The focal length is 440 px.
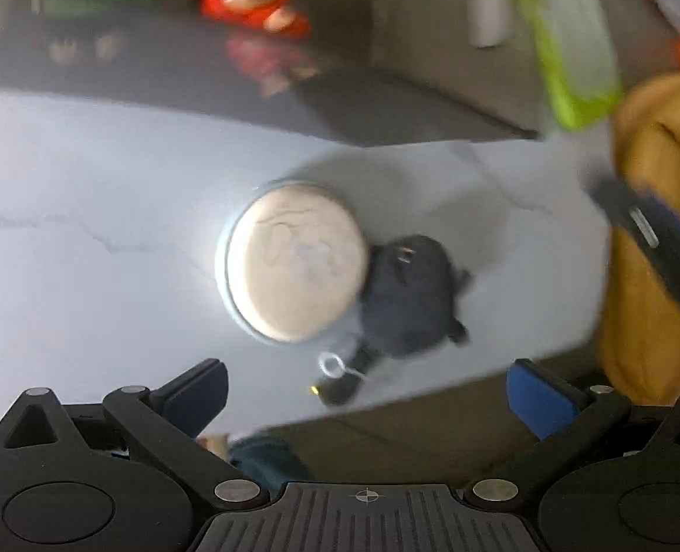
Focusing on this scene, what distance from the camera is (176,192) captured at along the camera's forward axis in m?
0.237

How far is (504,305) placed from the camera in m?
0.441

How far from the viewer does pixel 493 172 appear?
15.33 inches

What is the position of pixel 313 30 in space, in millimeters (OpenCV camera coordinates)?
(-20, -176, 283)

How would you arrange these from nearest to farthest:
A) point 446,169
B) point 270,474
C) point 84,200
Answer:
point 84,200, point 446,169, point 270,474

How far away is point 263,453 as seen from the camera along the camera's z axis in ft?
2.061

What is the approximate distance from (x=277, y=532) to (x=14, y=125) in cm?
23.9

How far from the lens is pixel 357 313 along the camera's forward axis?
0.311 meters

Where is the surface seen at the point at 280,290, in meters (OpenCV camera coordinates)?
(-0.036, 0.009, 0.265)

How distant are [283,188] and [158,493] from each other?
0.223m

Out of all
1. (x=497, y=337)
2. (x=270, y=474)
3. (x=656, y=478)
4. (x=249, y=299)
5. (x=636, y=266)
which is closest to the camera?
(x=656, y=478)

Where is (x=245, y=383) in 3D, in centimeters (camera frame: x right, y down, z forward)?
(-6.2, 7.0, 27.8)

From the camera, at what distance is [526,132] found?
0.714 ft

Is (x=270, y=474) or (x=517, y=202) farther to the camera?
(x=270, y=474)

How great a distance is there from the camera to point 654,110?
0.649 m

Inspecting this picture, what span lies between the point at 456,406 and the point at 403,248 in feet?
3.116

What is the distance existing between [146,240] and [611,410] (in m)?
0.227

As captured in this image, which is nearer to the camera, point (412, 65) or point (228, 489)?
point (228, 489)

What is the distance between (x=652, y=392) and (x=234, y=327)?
0.993m

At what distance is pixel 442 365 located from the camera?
40.5cm

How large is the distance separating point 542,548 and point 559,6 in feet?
1.898

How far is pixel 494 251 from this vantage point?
410mm

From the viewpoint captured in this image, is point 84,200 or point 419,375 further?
point 419,375
